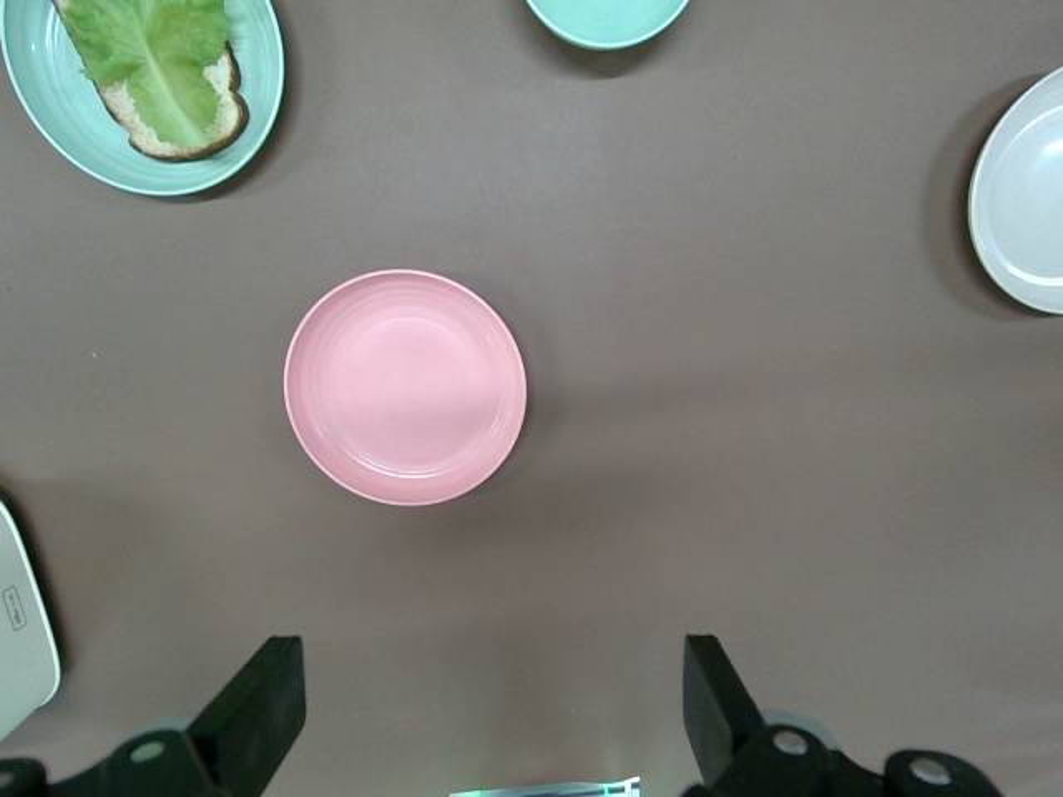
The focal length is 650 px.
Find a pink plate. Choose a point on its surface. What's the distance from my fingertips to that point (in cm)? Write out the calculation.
Where the fingertips would meet: at (496, 648), depth ~ 16.4 cm
Pink plate: at (404, 372), depth ~ 54.2 cm
Ahead = object depth - fingertip depth = 54.2 - 16.4 = 37.8 cm
Right of the fingertips ~ -10.1 cm
Down from the fingertips ~ -9.0 cm
Straight-line distance = sqrt(ahead**2 + right**2 + down**2) = sqrt(37.8**2 + (-10.1)**2 + (-9.0)**2) = 40.1 cm
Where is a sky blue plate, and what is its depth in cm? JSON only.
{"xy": [60, 100], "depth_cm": 48.0}
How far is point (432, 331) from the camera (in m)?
0.534
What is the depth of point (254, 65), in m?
0.483
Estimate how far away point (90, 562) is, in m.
0.579
